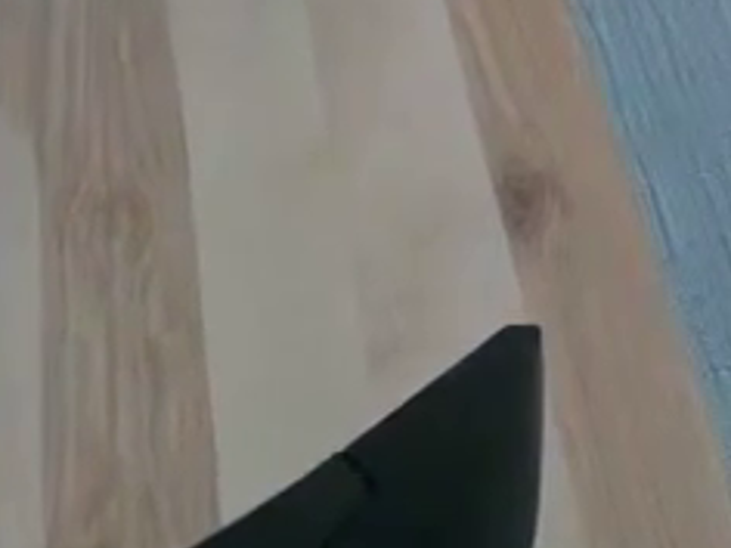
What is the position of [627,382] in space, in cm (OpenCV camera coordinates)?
(6.8, 2.8, 25.7)

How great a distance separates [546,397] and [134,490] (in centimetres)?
11.3

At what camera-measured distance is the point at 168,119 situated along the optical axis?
13.64 inches

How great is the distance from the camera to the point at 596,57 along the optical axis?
303mm

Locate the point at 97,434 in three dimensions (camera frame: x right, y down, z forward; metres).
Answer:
(-0.071, 0.043, 0.305)

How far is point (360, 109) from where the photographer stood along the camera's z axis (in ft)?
1.060

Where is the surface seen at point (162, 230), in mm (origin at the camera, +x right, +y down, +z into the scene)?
(-59, -14, 328)

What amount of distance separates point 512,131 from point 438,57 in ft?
0.130

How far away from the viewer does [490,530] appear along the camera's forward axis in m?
0.082

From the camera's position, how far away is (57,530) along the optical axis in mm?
297

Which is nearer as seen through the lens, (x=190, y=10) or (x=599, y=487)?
(x=599, y=487)

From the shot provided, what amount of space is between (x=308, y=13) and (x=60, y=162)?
93 millimetres

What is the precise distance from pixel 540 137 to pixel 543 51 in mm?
32

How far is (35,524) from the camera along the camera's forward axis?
0.300 metres

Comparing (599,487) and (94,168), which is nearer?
(599,487)

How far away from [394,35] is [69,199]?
4.51 inches

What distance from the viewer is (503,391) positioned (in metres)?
0.089

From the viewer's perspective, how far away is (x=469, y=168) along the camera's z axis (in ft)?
0.985

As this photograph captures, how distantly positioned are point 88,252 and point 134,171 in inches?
1.14

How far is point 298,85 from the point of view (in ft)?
1.100
